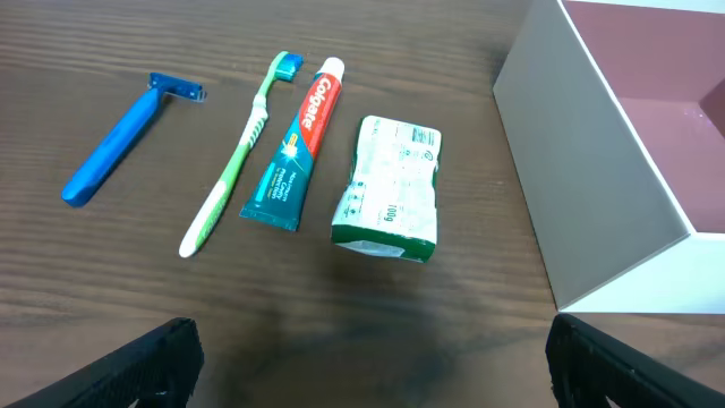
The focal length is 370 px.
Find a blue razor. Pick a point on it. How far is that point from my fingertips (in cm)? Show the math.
Where the fingertips would meet: pixel (361, 334), depth ≈ 9.5 cm
Blue razor: pixel (114, 141), depth ≈ 22.9 cm
Ahead = object depth − fingertip depth = 22.9 − 9.5 = 13.4 cm
Right of the fingertips ≈ -15.6 cm
Down from the fingertips ≈ -7.3 cm
Total distance = √(ahead² + right² + down²) = √(13.4² + (-15.6)² + (-7.3)²) = 21.8 cm
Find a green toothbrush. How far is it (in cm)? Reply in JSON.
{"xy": [232, 175], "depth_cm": 23.0}
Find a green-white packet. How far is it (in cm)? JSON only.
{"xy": [387, 187], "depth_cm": 20.7}
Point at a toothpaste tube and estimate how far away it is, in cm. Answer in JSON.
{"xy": [296, 149], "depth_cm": 23.5}
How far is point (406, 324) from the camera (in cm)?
19.5
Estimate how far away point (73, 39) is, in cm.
29.8
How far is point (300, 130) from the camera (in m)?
0.241
